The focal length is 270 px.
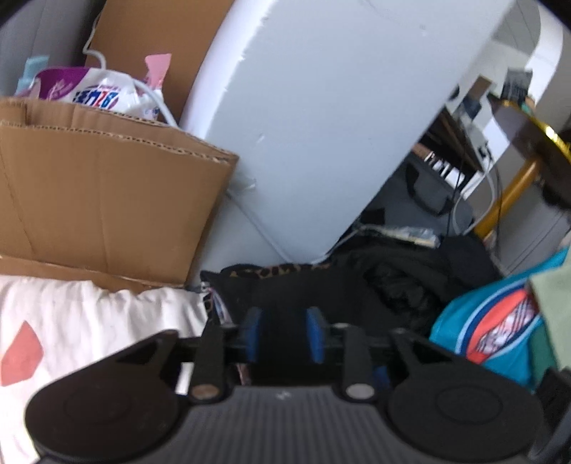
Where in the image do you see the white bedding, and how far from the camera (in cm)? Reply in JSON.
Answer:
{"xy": [89, 314], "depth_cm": 23.2}

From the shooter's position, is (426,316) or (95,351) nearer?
(95,351)

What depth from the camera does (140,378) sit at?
61 millimetres

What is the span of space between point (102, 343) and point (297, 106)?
31.1 cm

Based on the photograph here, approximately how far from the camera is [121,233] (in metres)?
0.246

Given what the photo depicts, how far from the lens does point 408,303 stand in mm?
362

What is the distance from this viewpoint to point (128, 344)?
233 mm

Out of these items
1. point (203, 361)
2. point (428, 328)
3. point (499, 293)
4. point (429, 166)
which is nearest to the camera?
point (203, 361)

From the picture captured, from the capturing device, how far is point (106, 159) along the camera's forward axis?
0.174m

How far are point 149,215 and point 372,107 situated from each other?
252 mm

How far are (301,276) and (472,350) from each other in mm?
245

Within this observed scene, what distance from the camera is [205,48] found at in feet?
1.168

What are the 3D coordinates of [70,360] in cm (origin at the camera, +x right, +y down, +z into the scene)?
(-22.4, 11.0, 19.2)

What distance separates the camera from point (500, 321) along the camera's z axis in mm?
242

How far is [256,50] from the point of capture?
0.559 feet

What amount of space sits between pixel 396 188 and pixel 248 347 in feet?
1.892

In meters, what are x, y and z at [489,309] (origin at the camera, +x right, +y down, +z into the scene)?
(0.264, 0.069, 0.260)

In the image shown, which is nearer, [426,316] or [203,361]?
[203,361]
